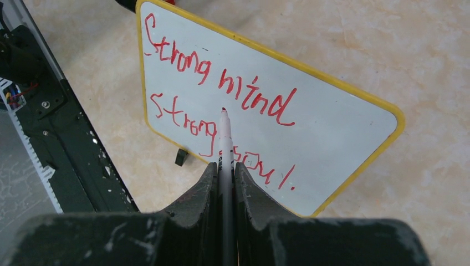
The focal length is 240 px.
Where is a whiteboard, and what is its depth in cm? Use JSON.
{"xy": [313, 127], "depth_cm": 24.8}
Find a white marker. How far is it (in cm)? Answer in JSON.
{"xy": [225, 144], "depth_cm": 15.3}
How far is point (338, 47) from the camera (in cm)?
39.8
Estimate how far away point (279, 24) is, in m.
0.42
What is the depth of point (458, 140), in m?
0.36
